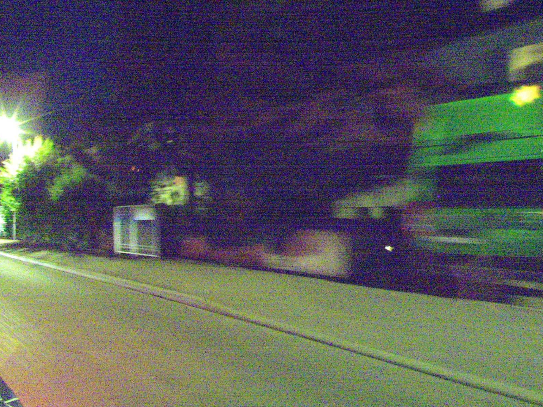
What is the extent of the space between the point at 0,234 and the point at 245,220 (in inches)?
810

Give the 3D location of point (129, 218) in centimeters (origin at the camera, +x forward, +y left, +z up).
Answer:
(1245, 534, -55)

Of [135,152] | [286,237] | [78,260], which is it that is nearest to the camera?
[286,237]

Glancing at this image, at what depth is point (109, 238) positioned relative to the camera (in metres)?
11.9

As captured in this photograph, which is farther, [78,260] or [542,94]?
[78,260]

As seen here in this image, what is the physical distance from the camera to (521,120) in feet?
17.0

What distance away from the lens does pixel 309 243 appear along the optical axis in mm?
7322

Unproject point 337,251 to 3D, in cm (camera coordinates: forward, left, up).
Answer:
(691, -132, -94)

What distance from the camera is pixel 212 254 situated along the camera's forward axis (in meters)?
9.24

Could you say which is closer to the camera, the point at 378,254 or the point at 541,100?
the point at 541,100

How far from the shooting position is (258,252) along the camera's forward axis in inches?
325

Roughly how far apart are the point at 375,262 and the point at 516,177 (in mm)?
3517

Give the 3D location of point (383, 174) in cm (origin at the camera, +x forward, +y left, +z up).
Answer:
(865, -279, 70)

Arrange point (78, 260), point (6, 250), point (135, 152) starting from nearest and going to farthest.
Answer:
point (78, 260)
point (135, 152)
point (6, 250)

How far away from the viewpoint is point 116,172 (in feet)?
37.8

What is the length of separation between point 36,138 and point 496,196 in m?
19.9

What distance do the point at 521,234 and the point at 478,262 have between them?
0.66 metres

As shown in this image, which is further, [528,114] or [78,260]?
[78,260]

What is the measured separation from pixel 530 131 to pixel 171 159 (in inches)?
377

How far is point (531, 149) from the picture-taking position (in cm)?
505

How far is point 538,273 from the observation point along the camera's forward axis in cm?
496

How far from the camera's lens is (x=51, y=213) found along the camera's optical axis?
14701mm

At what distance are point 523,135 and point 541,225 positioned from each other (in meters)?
1.27
